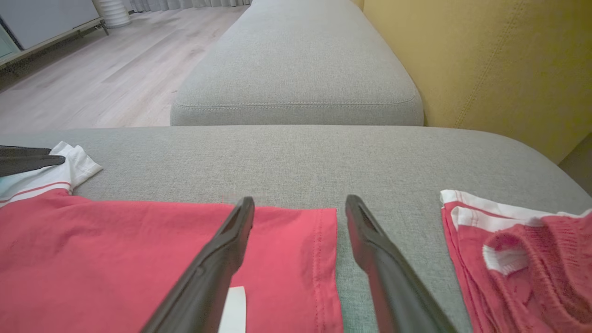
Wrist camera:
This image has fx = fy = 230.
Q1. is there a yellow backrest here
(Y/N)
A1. Y

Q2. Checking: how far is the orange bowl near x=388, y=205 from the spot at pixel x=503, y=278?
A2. can't see any orange bowl

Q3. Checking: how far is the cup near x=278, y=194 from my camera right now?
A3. not in view

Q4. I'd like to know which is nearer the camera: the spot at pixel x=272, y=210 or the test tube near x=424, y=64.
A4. not found

